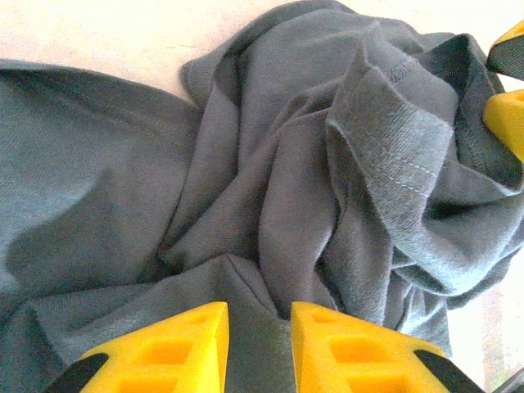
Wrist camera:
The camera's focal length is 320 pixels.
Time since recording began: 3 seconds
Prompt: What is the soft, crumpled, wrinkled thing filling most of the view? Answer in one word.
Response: Fabric

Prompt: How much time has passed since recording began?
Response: 3 seconds

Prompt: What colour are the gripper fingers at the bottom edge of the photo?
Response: Yellow

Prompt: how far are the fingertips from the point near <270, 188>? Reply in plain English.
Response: My estimate: 4.9 cm.

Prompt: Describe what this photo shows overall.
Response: A crumpled piece of dark grey fabric lies spread across a pale surface. Yellow gripper fingers reach in from the bottom edge, and another yellow and black part shows at the upper right.

